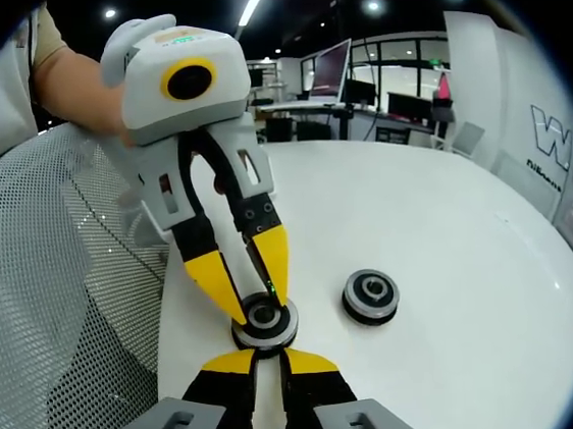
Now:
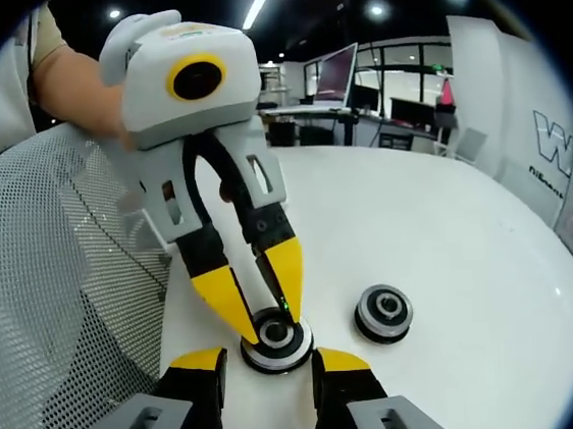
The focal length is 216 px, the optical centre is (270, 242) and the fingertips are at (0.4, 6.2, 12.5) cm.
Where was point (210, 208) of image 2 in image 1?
[203, 198]
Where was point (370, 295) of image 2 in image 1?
[356, 278]
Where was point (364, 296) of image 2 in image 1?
[350, 279]
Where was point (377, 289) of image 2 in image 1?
[363, 274]
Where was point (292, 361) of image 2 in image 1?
[278, 342]
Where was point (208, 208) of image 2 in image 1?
[200, 198]
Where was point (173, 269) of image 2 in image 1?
[170, 261]
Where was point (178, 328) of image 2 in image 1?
[175, 319]
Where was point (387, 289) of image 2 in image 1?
[373, 274]
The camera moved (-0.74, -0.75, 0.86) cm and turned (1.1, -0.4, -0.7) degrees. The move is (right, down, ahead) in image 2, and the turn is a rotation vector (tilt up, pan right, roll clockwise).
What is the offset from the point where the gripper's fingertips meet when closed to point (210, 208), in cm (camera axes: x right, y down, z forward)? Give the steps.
In image 1: (203, 198)
Lens distortion: small
With the camera's turn undone = (203, 198) rotated by (-1.1, 0.4, 0.7) degrees = (205, 202)
Parallax in y = 202 - 208 = -6 px, too small to triangulate
Estimated depth: about 28.0 cm
Right of the camera: about -8.0 cm
Down from the camera: about -4.6 cm
From the fingertips = (right, down, depth) - fingertips = (-8.0, -4.6, 28.0) - (0.4, 6.2, 12.5) = (-8.4, -10.8, 15.5) cm
Between the fingers? no
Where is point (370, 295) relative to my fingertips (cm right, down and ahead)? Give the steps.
In image 1: (356, 278)
Lens distortion: too large to triangulate
Estimated depth: about 13.8 cm
Right of the camera: about 7.1 cm
Down from the camera: about 3.7 cm
From the fingertips = (right, down, depth) - fingertips = (7.1, 3.7, 13.8) - (0.4, 6.2, 12.5) = (6.7, -2.5, 1.3) cm
Between the fingers? no
